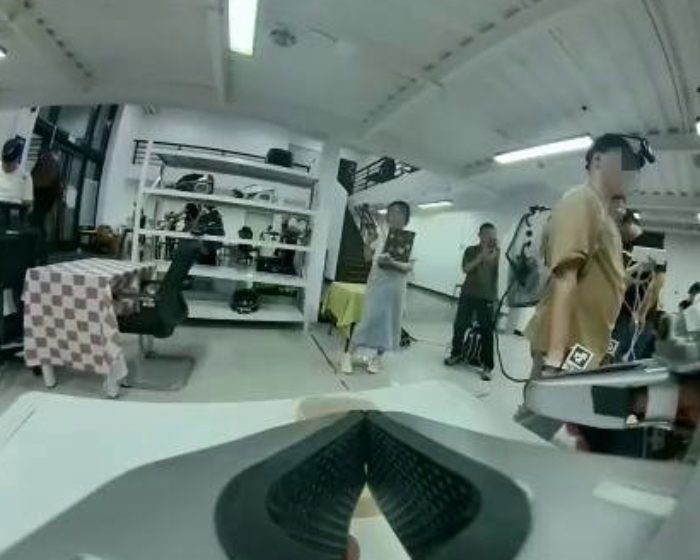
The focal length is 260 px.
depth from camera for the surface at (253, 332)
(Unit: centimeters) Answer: It's about 281.3 cm away.
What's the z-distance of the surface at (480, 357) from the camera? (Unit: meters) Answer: Around 2.565 m.
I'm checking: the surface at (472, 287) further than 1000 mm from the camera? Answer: yes
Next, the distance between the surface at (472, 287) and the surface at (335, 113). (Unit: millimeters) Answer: I get 2962 mm.
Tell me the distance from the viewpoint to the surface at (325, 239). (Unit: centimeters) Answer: Around 345.3 cm.
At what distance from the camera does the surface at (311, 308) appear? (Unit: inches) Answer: I'd estimate 134.7 in.
